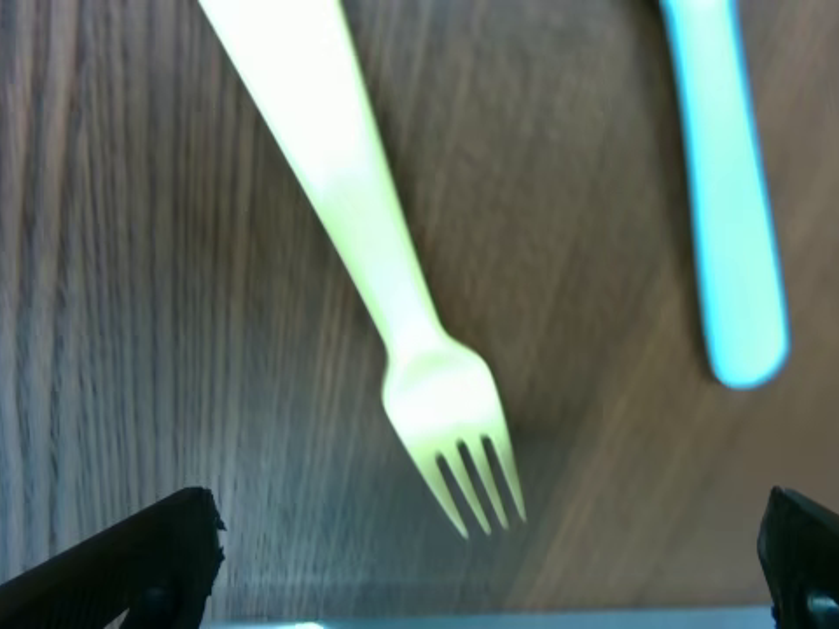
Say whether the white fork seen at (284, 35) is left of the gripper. yes
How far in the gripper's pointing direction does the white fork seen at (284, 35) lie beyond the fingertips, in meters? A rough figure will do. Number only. 0.03
